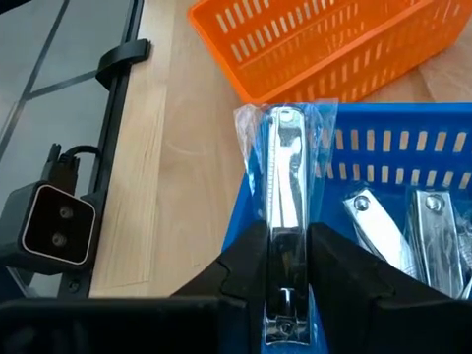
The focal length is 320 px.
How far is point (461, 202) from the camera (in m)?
0.152
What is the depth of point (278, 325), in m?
0.094
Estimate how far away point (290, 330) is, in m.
0.095
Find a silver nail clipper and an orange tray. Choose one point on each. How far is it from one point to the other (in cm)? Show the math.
Silver nail clipper: pixel (286, 329), depth ≈ 9.4 cm
Orange tray: pixel (302, 50), depth ≈ 24.1 cm
Gap in the image plane ≈ 14.4 cm
Depth gap = 24.1 - 9.4 = 14.7 cm
Total distance = sqrt(gap in the image plane^2 + depth gap^2) = sqrt(14.4^2 + 14.7^2) = 20.6 cm
